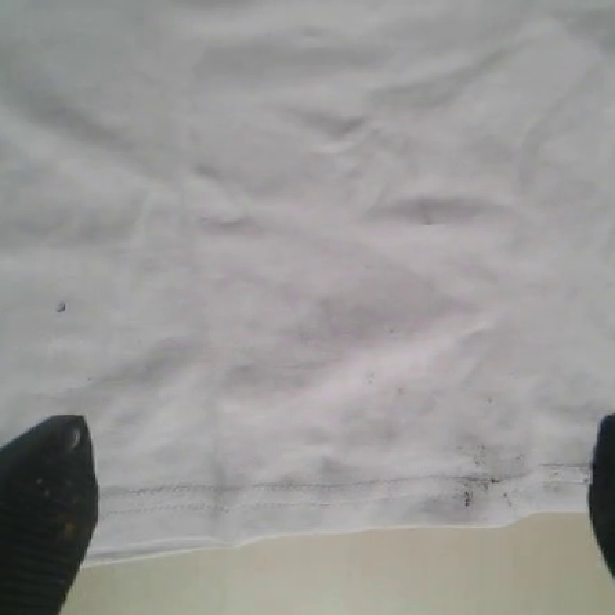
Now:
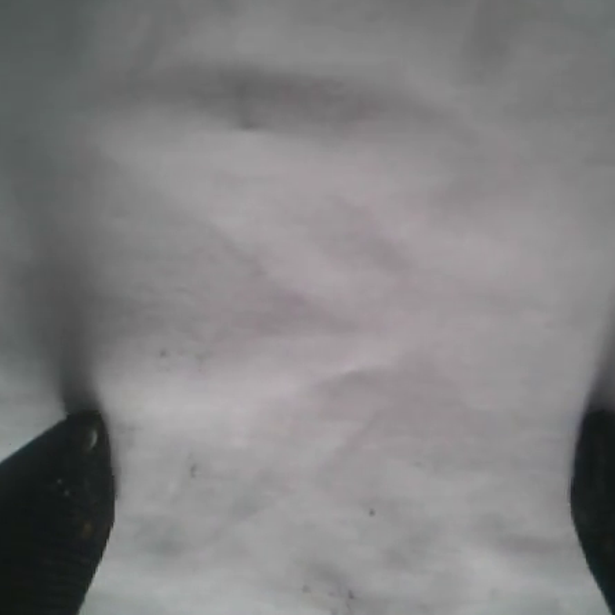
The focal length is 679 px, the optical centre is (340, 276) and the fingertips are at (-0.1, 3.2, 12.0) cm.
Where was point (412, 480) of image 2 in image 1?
[508, 381]
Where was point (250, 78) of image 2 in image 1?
[429, 202]
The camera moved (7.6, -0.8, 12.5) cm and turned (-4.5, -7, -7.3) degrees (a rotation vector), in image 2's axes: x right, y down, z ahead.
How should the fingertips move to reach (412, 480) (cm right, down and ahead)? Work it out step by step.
Match in image 1: (508, 381)
Lens distortion: small
Without the rotation = (508, 381) rotated by (4.5, 7, 7.3) degrees = (585, 356)
Shift in x = 585 − 412 = 173 px
Pixels from centre = 585 − 340 = 245 px
Depth = (focal length × move right − pixels from centre × move ahead) ÷ shift = (679 × 7.6 − 245 × 12.5) ÷ 173 = (5160.4 − 3062.5) ÷ 173 = 2097.9 ÷ 173 = 12.1 cm
Right of the camera = (x − centre x) × depth ÷ focal length = (412 − 340) × 12.1 ÷ 679 = 1.3 cm
Down from the camera = (y − centre y) × depth ÷ focal length = (480 − 276) × 12.1 ÷ 679 = 3.6 cm
From the fingertips = (right, down, depth) − fingertips = (1.3, 3.6, 12.1) − (-0.1, 3.2, 12.0) = (1.4, 0.4, 0.1) cm
Would closing now pinch that exact spot? yes
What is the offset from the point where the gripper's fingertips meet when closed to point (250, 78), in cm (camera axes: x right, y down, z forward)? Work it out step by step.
Match in image 1: (429, 202)
Lens distortion: small
Without the rotation = (429, 202) rotated by (4.5, 7, 7.3) degrees = (529, 163)
Shift in x = 529 − 250 = 279 px
Pixels from centre = 529 − 340 = 189 px
Depth = (focal length × move right − pixels from centre × move ahead) ÷ shift = (679 × 7.6 − 189 × 12.5) ÷ 279 = (5160.4 − 2362.5) ÷ 279 = 2797.9 ÷ 279 = 10.0 cm
Right of the camera = (x − centre x) × depth ÷ focal length = (250 − 340) × 10.0 ÷ 679 = -1.3 cm
Down from the camera = (y − centre y) × depth ÷ focal length = (78 − 276) × 10.0 ÷ 679 = -2.9 cm
From the fingertips = (right, down, depth) − fingertips = (-1.3, -2.9, 10.0) − (-0.1, 3.2, 12.0) = (-1.2, -6.1, -2.0) cm
Would closing now pinch that exact spot? no
